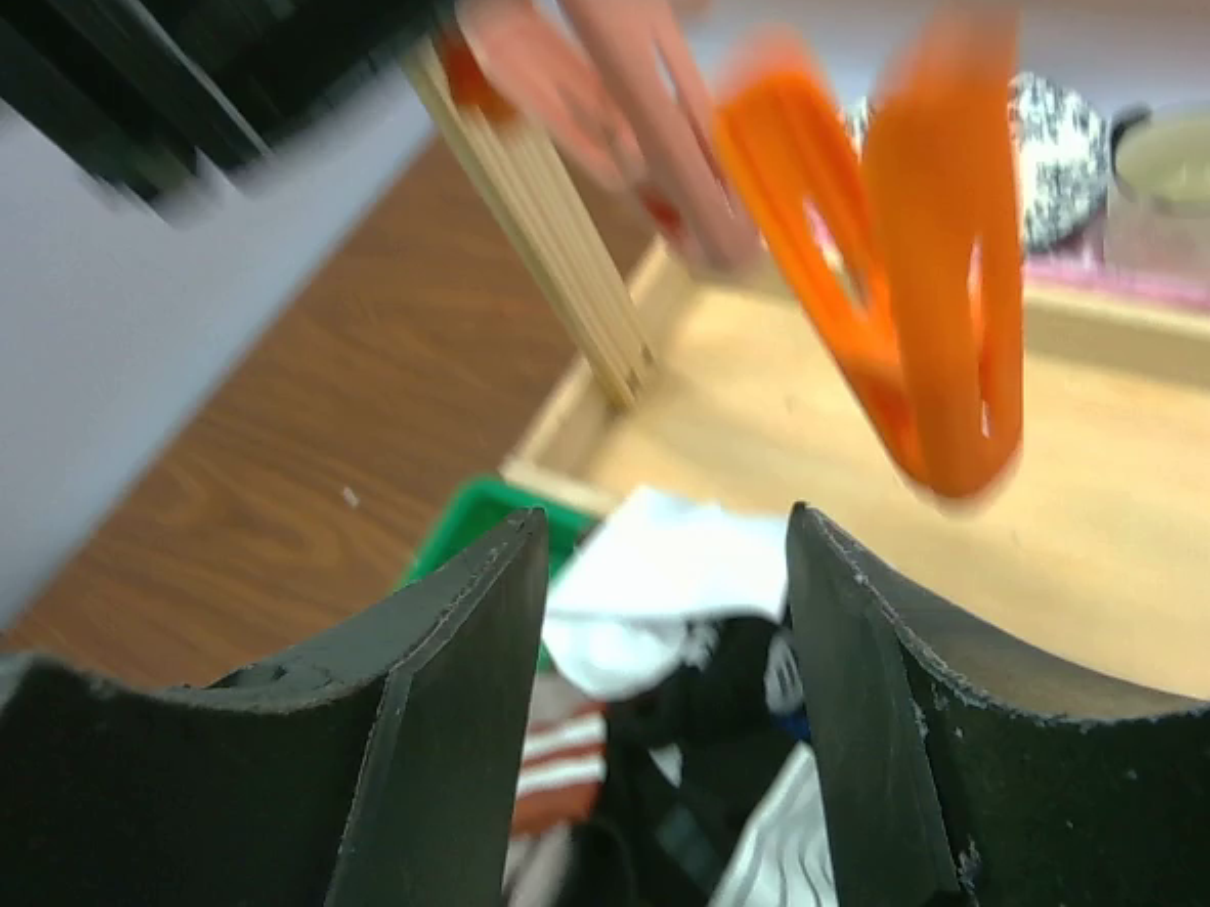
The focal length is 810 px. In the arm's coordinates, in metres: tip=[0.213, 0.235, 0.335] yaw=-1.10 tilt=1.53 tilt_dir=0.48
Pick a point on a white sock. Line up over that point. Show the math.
White sock: pixel (666, 576)
Going straight down, the gripper lands at: (845, 840)
Error right in the picture ≈ -0.066 m
Error up in the picture ≈ 0.110 m
Picture right, in the arm's axes = (cos(yaw), sin(yaw)) = (cos(-1.10), sin(-1.10)) = (0.454, -0.891)
Picture up, in the arm's axes = (-sin(yaw), cos(yaw)) = (0.891, 0.454)
Move = error right * picture right + error up * picture up = -0.066 * (0.454, -0.891) + 0.110 * (0.891, 0.454) = (0.068, 0.109) m
New position = tip + move = (0.213, 0.235) + (0.068, 0.109) = (0.281, 0.344) m
Length of the move = sqrt(0.068^2 + 0.109^2) = 0.128 m
Lined up already (within 0.02 m)? 0.128 >= 0.02, so no
